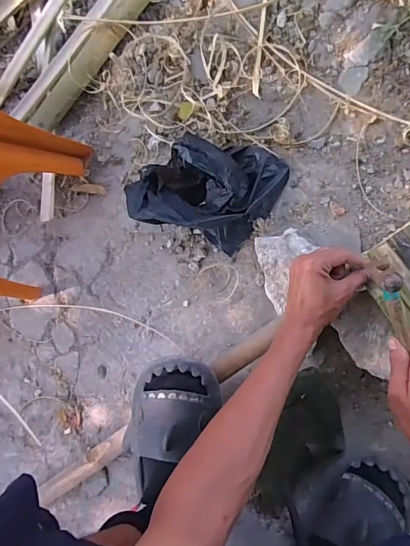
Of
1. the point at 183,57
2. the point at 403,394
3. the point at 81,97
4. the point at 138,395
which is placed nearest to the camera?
the point at 403,394

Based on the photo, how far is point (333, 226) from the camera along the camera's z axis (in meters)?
0.62

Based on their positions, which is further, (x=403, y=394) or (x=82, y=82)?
(x=82, y=82)

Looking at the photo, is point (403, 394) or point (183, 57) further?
point (183, 57)

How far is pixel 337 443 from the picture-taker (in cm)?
61.5

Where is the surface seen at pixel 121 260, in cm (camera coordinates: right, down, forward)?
(-15.2, -2.2, 71.0)

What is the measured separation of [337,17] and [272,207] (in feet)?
1.03

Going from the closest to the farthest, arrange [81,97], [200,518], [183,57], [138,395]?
[200,518]
[138,395]
[183,57]
[81,97]

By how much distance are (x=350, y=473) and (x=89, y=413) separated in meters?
0.44

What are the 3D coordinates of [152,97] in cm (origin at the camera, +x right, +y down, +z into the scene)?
(-9.2, -30.6, 68.2)

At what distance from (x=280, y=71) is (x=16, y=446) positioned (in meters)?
0.81

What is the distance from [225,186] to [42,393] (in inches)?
20.13

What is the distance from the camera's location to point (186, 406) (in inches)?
21.71

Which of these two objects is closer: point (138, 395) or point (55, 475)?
point (138, 395)

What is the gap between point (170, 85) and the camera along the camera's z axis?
681mm

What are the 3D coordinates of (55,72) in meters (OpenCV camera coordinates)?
(-0.272, -0.366, 0.715)

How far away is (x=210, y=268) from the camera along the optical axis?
0.67m

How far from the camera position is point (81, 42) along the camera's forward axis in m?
0.67

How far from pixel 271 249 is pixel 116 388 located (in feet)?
1.18

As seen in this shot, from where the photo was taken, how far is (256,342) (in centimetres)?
60.0

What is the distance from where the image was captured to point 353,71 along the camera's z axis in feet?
2.05

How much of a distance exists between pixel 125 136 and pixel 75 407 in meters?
0.50

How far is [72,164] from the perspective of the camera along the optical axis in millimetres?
701
